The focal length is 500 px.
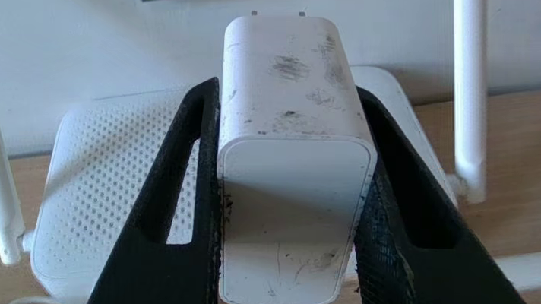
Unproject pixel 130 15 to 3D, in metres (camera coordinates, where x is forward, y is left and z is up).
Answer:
(0.251, 0.074, 0.072)

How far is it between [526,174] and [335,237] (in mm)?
238

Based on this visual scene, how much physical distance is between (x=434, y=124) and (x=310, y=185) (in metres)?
0.25

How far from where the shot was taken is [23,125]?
295 mm

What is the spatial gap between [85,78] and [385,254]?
0.768 ft

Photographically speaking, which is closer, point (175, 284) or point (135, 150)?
point (175, 284)

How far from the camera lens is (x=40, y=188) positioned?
29.1 centimetres

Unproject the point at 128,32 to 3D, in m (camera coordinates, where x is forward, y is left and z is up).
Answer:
(0.258, 0.077, 0.065)

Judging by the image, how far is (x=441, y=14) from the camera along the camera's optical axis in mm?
282

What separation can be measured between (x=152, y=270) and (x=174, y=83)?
0.719ft

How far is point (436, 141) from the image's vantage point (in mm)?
324

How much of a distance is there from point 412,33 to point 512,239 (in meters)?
0.13

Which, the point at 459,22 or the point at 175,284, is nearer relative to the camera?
the point at 175,284

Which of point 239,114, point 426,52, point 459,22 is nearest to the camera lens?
point 239,114

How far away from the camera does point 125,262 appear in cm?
7.8

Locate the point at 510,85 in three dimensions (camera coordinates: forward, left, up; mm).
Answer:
(330, -156, 44)

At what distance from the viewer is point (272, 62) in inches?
4.44

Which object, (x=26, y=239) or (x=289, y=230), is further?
(x=26, y=239)

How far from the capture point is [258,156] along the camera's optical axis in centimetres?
9.6

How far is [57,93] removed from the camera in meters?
0.28

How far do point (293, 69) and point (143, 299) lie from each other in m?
0.06

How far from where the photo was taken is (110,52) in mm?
266

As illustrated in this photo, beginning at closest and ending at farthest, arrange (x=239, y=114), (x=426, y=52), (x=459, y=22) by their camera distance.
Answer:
(x=239, y=114)
(x=459, y=22)
(x=426, y=52)
